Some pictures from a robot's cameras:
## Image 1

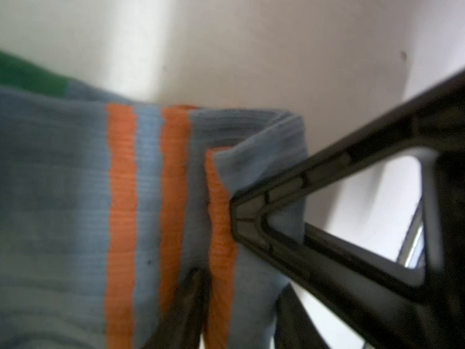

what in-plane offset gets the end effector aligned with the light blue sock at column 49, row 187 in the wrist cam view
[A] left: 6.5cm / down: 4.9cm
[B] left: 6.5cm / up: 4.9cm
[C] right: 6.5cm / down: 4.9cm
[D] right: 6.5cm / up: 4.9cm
[B]
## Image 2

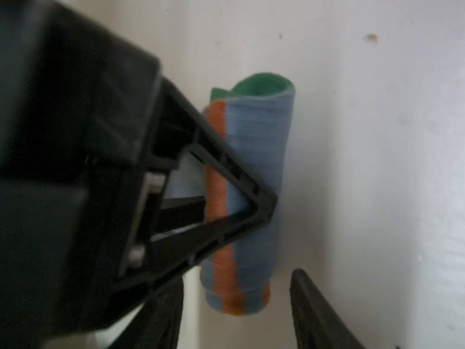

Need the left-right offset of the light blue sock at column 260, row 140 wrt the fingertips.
right: 1.1cm
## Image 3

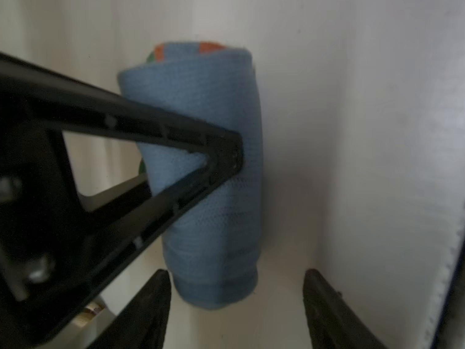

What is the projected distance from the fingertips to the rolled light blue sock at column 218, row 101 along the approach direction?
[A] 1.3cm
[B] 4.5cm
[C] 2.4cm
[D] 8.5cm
[C]
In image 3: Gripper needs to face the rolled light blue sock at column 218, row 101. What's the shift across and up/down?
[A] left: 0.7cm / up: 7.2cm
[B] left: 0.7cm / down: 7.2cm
[A]
